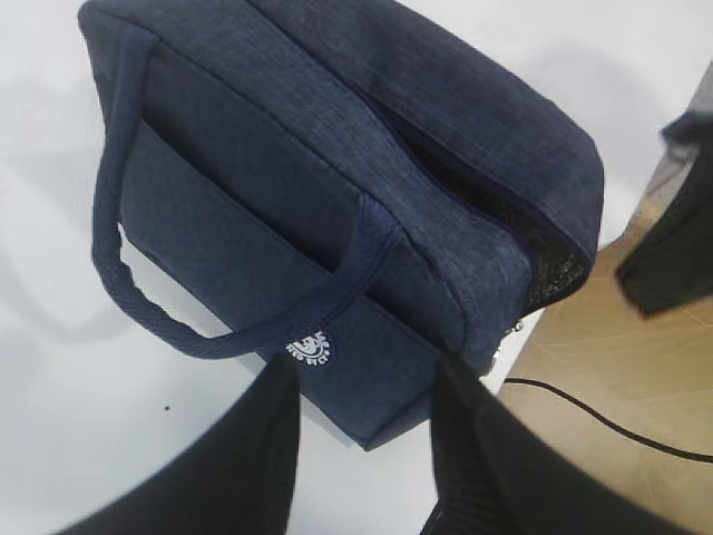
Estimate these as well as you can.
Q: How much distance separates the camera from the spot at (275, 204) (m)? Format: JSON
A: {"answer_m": 0.206}
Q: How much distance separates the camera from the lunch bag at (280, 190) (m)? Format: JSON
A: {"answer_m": 0.201}
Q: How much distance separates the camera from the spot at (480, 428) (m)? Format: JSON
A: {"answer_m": 0.087}
